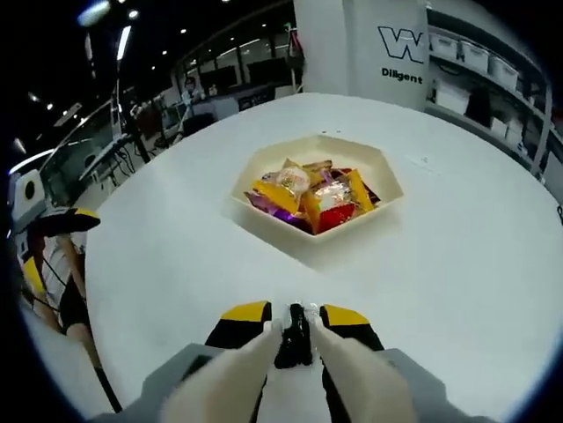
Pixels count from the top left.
What's the spatial distance between the surface at 188,160 and the surface at 297,85? Tell me briefly.
About 243.5 cm.
So how far away from us is the surface at 315,166 in this picture? Tell me briefly.
Around 23.8 cm.
Which has more distance from the camera: the surface at 423,103 or the surface at 178,359? Tell me briefly.
The more distant is the surface at 423,103.
